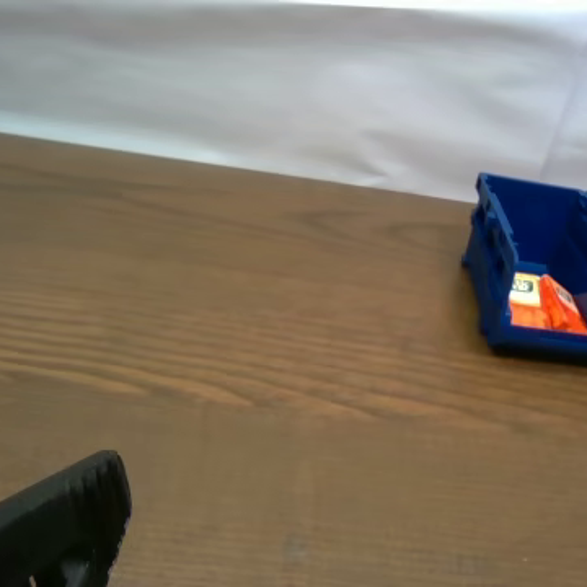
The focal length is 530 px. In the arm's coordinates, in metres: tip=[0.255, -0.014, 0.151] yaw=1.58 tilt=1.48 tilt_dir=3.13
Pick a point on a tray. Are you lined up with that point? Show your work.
Tray: at (489, 284)
Where the gripper would land, going straight down: below the picture
Offset right in the picture ≈ 0.092 m
Offset up in the picture ≈ 0.283 m
Picture right, in the arm's axes = (cos(yaw), sin(yaw)) = (cos(1.58), sin(1.58)) = (-0.009, 1.000)
Picture up, in the arm's axes = (-sin(yaw), cos(yaw)) = (-1.000, -0.009)
Move = offset right × picture right + offset up × picture up = 0.092 × (-0.009, 1.000) + 0.283 × (-1.000, -0.009) = (-0.284, 0.089) m
Goal = tip + move = (0.255, -0.014) + (-0.284, 0.089) = (-0.029, 0.075) m
Length of the move = √((-0.284)² + 0.089²) = 0.298 m
Lined up (within 0.02 m)? 0.298 ≥ 0.02, so no
